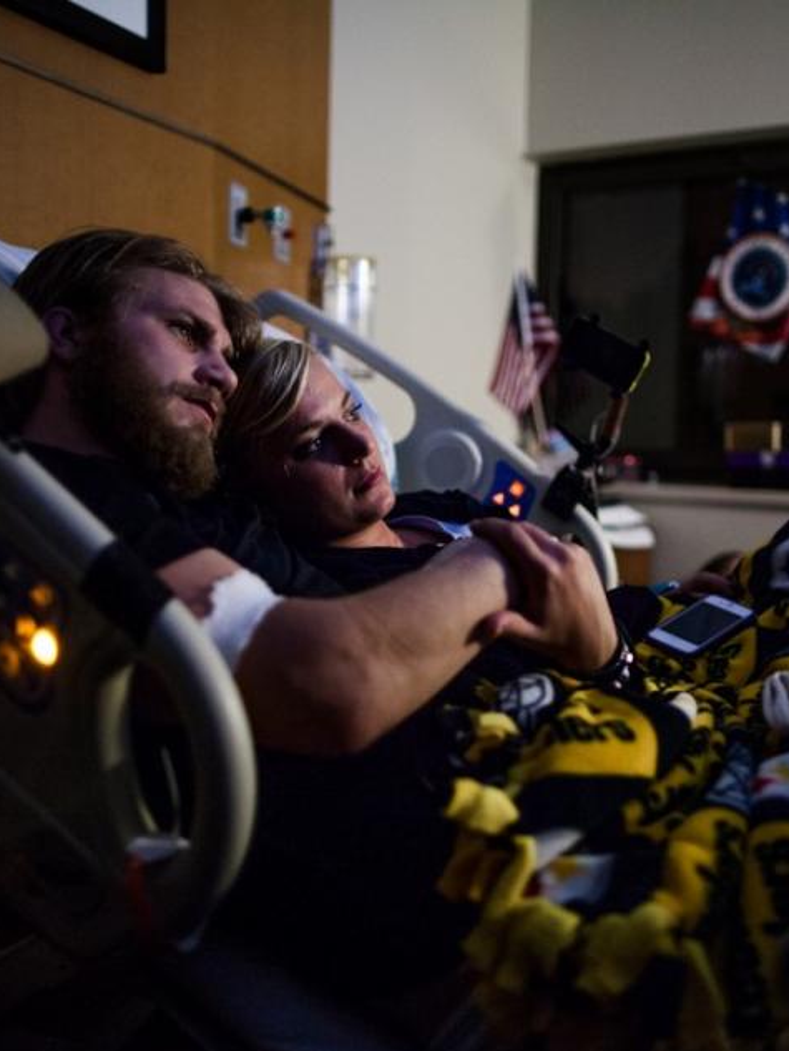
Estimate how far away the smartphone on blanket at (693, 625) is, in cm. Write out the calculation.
Opposite edges: (646, 637), (753, 611)
Physical span ~ 14.1 cm
Span in pixels = sqrt((753 - 646)**2 + (637 - 611)**2) = 110 px
Focal length ~ 960 px
Depth = focal length * physical span / span in pixels = 960 * 14.1 / 110 = 123.1 cm
